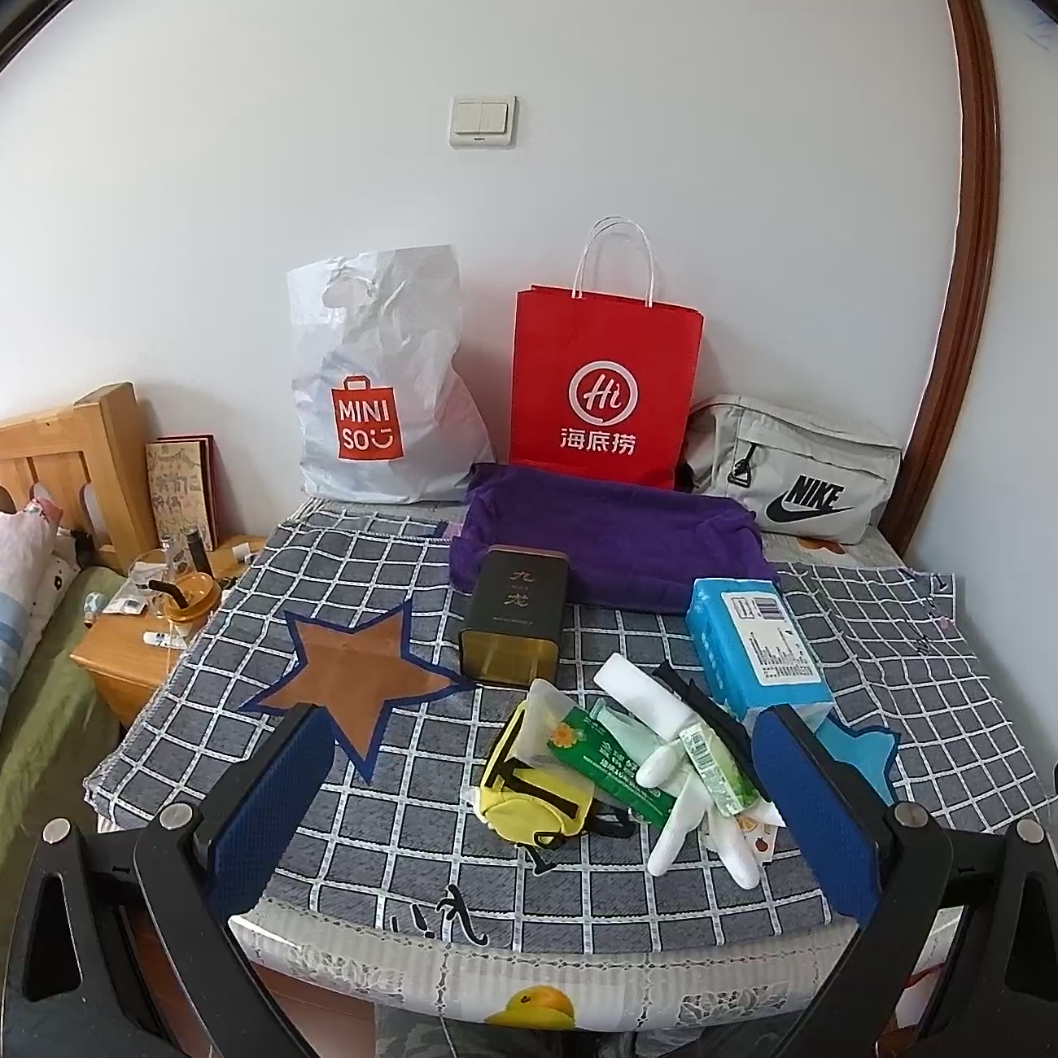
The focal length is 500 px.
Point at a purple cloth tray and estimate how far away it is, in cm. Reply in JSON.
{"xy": [606, 534], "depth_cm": 61.8}
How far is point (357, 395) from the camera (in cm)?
51.6
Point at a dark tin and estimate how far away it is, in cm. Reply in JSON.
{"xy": [517, 611], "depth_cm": 40.2}
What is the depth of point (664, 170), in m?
0.520
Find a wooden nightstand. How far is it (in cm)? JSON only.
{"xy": [126, 660], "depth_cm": 55.9}
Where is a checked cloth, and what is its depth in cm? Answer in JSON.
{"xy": [407, 782], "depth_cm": 32.8}
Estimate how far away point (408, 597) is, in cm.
49.4
